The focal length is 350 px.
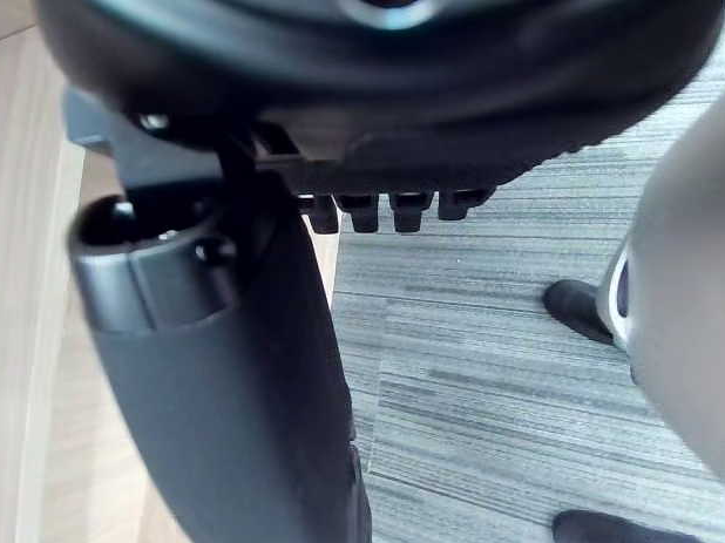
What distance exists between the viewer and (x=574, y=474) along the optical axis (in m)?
0.506

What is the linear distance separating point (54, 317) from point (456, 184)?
13.49 inches

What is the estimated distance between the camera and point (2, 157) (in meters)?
0.314

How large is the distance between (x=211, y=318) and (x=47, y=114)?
361mm

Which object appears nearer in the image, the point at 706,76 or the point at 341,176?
the point at 341,176

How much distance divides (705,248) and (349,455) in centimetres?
17.6

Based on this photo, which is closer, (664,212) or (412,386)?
(664,212)

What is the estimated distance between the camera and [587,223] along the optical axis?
0.536 metres

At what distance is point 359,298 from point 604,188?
43.6 centimetres

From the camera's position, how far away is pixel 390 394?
629 mm

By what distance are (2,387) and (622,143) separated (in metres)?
0.780

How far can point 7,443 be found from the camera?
0.278m

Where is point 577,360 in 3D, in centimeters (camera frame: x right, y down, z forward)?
(32.1, 13.3, 52.0)

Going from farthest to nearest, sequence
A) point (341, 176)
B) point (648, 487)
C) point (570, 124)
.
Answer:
point (648, 487)
point (341, 176)
point (570, 124)

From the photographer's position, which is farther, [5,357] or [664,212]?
[5,357]

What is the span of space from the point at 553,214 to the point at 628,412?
30.7 cm

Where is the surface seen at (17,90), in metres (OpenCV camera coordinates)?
(-0.306, -0.160, 0.315)

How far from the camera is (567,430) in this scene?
516 millimetres

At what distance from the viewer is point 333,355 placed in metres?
0.078

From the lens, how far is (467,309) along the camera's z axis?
59.2 centimetres

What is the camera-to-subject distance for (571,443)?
0.512 meters

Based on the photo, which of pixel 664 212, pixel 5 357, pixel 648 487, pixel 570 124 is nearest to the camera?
pixel 570 124

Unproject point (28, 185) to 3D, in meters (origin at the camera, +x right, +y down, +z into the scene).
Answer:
(-0.272, -0.070, 0.293)
